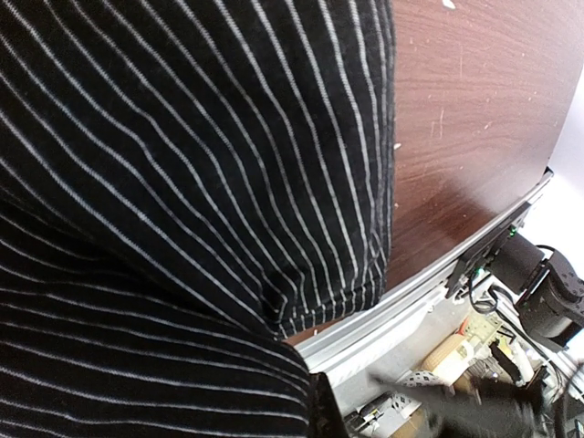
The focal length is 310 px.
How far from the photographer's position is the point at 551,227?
1.489ft

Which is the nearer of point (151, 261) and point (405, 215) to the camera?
point (151, 261)

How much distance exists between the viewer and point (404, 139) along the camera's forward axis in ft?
0.40

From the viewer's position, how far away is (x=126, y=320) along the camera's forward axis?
6.0cm

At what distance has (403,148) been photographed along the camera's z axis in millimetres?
124

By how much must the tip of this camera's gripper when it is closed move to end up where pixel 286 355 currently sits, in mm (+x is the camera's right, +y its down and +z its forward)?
(-5, -15, -9)

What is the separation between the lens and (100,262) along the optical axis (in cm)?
6.2

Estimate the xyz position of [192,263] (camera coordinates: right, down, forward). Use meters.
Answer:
(-0.025, 0.008, 0.067)

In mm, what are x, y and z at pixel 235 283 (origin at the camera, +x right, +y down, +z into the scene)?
(-17, 14, 77)

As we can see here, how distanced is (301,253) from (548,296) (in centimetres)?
31.0

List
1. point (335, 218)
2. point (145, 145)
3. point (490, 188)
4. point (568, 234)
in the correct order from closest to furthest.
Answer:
point (145, 145), point (335, 218), point (490, 188), point (568, 234)

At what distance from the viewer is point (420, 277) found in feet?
0.79

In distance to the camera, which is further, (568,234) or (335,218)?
(568,234)

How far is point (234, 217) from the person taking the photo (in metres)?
0.07

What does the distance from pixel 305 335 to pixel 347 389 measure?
8.58 inches

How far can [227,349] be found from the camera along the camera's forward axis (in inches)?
2.81

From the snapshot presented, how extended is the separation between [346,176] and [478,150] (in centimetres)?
14.6

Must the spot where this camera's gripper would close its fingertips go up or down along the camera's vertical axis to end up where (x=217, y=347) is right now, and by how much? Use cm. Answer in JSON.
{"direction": "up", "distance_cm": 2.3}

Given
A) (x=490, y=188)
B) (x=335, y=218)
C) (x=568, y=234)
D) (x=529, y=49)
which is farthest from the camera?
(x=568, y=234)

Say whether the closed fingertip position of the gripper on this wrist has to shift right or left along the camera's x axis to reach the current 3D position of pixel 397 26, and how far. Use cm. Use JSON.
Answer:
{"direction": "right", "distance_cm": 3.1}

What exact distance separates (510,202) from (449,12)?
0.943ft

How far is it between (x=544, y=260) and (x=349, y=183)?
337mm

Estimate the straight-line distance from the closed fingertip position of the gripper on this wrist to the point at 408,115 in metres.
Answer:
0.11

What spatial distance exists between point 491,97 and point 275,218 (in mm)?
154

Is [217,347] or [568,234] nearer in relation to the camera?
[217,347]

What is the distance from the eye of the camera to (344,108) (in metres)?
0.06

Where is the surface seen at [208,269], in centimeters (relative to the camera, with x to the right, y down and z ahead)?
(-2.2, 1.0, 7.0)
